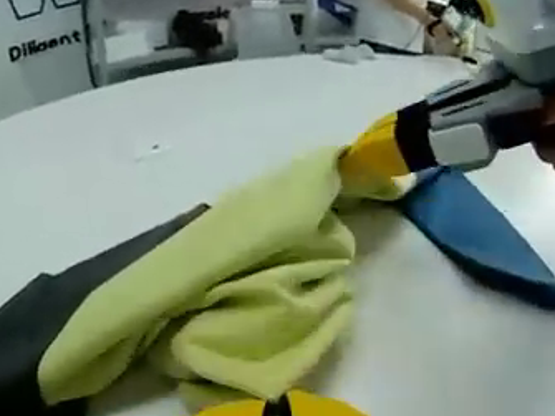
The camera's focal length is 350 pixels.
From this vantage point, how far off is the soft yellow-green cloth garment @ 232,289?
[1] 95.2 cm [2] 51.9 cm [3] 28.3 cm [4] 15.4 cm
4

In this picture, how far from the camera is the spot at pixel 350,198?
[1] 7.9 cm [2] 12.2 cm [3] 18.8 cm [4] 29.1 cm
4

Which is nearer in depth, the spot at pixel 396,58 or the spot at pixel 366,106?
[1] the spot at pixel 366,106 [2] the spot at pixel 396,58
1

